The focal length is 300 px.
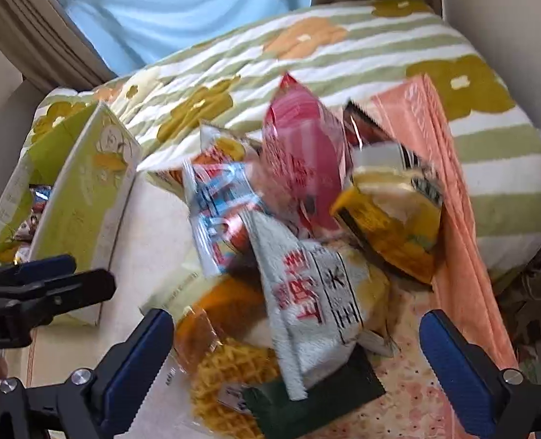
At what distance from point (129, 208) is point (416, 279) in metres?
0.365

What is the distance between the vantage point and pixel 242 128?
2.134ft

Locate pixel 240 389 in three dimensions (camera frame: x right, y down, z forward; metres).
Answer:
(-0.023, 0.117, 0.184)

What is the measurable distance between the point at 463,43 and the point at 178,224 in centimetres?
81.9

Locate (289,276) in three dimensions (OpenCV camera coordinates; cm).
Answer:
(1.0, 3.1, 16.2)

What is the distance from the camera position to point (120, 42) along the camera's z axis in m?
1.212

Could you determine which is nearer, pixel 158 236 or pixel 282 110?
pixel 282 110

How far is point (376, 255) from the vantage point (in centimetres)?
18.6

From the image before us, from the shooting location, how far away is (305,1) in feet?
3.682

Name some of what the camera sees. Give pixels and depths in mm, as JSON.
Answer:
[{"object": "pink striped packet", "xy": [301, 150], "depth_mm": 209}]

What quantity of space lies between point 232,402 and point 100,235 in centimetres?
26.8

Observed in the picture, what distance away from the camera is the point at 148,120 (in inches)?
34.79

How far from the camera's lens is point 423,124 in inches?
10.50

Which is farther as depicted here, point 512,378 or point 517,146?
point 517,146

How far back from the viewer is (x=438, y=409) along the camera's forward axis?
159mm

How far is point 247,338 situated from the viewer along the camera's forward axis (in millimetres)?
235

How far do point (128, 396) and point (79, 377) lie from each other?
0.056 ft

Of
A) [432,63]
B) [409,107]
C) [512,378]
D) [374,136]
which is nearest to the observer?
[512,378]
